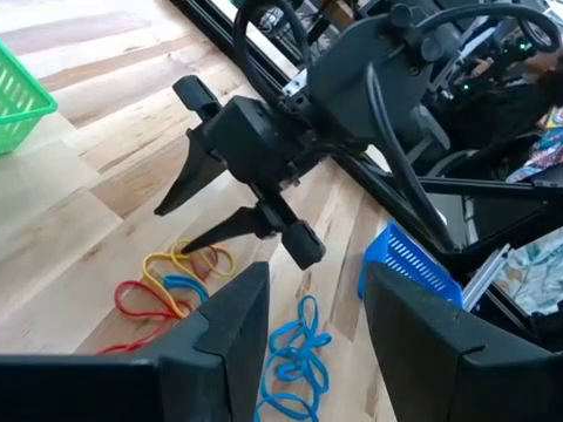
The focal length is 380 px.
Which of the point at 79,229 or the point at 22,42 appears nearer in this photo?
the point at 79,229

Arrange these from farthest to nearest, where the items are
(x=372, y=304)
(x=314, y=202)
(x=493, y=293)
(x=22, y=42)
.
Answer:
(x=493, y=293) > (x=314, y=202) > (x=22, y=42) > (x=372, y=304)

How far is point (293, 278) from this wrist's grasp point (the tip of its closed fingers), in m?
0.318

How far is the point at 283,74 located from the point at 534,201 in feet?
1.551

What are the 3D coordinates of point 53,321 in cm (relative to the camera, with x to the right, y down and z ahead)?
(-15.2, 7.4, 25.2)

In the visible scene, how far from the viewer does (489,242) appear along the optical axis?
0.641 meters

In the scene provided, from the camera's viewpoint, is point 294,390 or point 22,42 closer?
point 294,390

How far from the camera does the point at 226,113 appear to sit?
24.3 centimetres

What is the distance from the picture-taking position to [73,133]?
346mm

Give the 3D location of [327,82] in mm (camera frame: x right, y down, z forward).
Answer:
(26, -72, 213)

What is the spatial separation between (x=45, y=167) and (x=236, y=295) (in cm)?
29.8

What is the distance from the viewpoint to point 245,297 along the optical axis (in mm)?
81

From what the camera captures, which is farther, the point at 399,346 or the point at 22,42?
the point at 22,42

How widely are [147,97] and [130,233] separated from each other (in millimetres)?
188

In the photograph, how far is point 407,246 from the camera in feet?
1.750

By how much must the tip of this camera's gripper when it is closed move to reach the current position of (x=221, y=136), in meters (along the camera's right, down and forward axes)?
(-0.051, -0.068, 0.139)

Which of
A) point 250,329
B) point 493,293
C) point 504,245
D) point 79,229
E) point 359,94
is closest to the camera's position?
point 250,329

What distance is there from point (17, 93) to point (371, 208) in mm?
507

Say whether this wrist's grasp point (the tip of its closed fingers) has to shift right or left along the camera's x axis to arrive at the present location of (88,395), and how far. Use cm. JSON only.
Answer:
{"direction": "left", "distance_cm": 3.0}

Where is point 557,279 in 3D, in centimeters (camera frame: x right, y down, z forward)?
(181.6, 45.1, 244.6)

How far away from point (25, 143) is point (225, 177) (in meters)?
0.199

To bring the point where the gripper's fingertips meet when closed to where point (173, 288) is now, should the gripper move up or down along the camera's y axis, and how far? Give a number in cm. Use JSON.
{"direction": "down", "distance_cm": 4.6}

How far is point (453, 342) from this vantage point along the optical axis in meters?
0.061

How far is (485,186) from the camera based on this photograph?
1.957ft

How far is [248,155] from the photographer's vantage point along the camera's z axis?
0.243 m

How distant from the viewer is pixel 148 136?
0.404m

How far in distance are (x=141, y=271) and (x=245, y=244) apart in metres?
0.121
